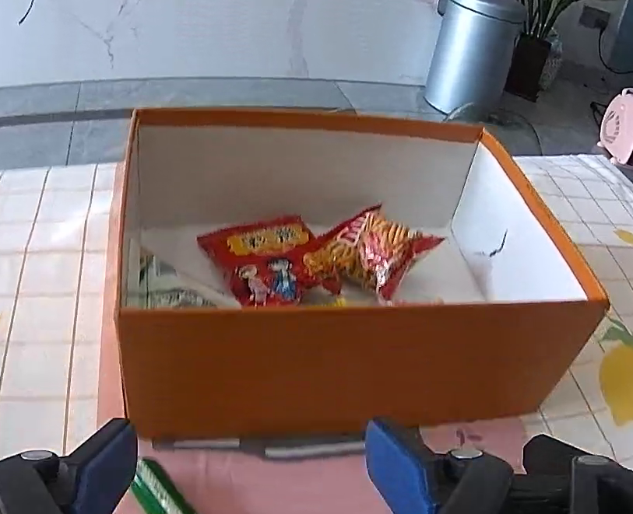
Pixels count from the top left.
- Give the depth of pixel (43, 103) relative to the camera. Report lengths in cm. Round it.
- ~146 centimetres
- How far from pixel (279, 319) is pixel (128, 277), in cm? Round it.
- ~10 centimetres
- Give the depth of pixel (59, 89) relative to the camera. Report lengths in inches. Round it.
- ~60 inches
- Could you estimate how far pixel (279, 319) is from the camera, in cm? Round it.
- ~28 centimetres
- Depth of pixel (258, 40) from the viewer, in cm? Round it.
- ~166 centimetres
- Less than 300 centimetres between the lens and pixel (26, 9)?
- Yes
